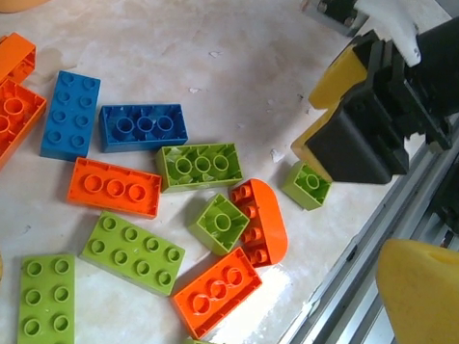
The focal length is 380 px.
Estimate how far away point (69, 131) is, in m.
0.27
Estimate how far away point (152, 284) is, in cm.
24.3
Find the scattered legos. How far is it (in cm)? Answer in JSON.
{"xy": [130, 123], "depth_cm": 28.8}
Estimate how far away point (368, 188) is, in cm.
37.3
